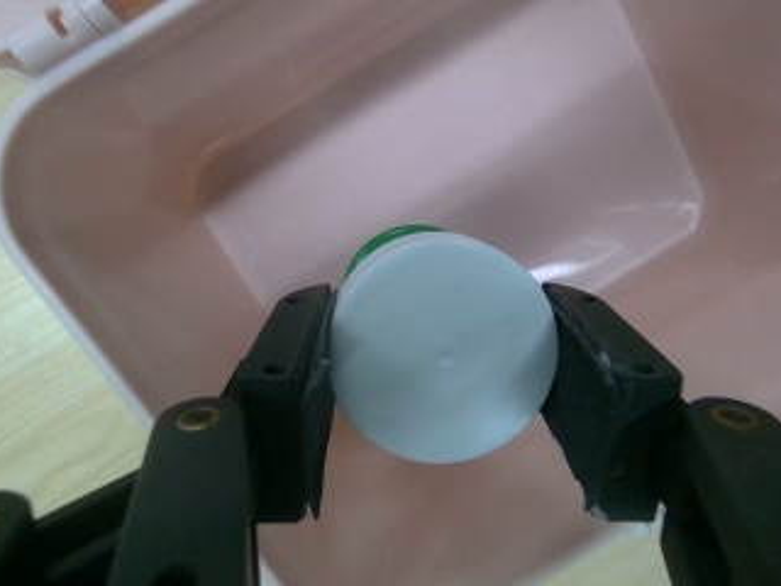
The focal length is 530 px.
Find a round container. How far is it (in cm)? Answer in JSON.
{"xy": [445, 335], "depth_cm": 9.3}
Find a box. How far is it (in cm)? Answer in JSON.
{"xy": [660, 147], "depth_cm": 24.4}
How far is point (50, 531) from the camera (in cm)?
6.1
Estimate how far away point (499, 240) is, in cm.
24.6
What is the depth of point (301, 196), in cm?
23.3
